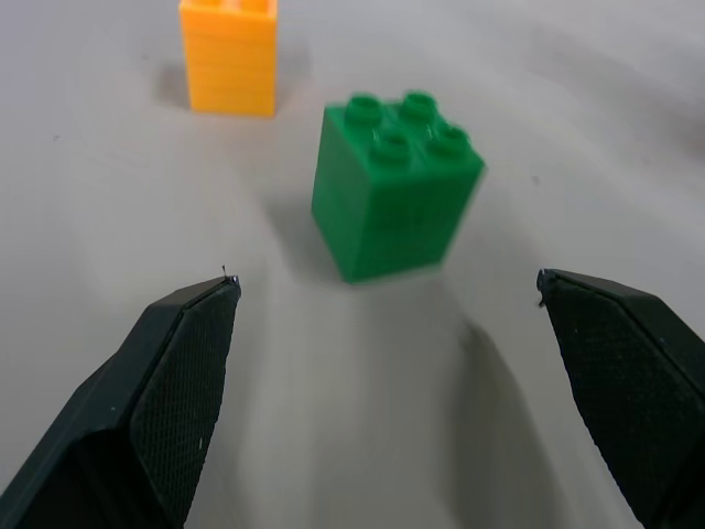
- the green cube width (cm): 4.6
